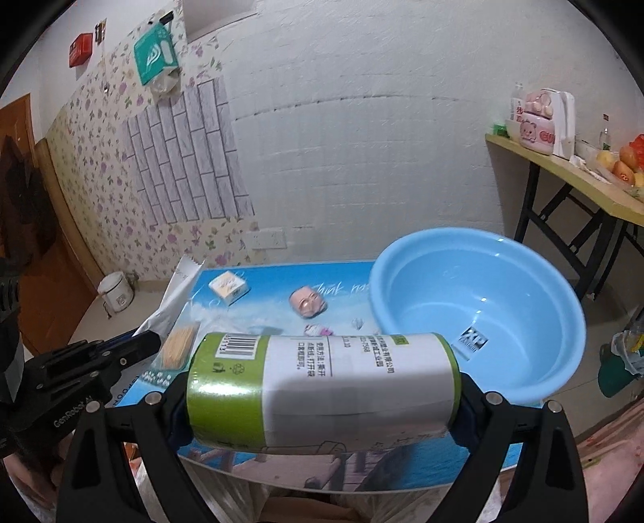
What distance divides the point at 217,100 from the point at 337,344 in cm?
96.2

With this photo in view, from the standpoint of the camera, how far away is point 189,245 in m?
1.120

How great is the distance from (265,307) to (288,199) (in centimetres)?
63.6

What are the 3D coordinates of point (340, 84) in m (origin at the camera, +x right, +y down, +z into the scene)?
(0.056, -0.608, 0.608)

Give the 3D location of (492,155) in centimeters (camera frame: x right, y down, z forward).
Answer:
(60.1, -42.9, 64.5)

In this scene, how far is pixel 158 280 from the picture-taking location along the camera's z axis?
1.342m

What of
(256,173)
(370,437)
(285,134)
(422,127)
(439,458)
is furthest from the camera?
(256,173)

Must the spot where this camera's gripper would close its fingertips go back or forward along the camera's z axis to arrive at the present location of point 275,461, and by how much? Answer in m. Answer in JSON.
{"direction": "forward", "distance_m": 0.057}

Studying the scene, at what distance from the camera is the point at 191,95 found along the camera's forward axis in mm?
648

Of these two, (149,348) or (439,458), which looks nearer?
(149,348)

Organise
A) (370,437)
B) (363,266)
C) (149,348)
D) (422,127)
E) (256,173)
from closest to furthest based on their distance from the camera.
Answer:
1. (370,437)
2. (149,348)
3. (363,266)
4. (422,127)
5. (256,173)

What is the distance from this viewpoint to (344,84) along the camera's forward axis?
605 millimetres

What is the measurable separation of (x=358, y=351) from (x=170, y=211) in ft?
4.058

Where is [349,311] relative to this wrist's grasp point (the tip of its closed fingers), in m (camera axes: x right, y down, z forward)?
(0.037, 0.013, 0.215)

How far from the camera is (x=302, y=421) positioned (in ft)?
0.219

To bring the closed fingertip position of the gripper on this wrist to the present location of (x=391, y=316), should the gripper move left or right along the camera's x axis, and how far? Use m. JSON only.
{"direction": "right", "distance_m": 0.056}

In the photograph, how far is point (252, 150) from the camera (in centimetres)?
78.9

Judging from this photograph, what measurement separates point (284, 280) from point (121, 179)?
4.010ft

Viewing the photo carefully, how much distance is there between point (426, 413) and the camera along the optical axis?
0.070 m

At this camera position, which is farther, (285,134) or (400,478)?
(285,134)

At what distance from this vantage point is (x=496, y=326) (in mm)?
272

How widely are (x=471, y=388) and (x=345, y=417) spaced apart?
52mm

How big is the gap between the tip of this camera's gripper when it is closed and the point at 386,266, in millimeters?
159

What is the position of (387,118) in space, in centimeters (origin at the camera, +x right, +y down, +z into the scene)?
(20.8, -51.0, 65.7)

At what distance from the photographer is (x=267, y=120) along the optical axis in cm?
71.1

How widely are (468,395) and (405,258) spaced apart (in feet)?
0.786

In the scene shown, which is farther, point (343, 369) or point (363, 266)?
point (363, 266)
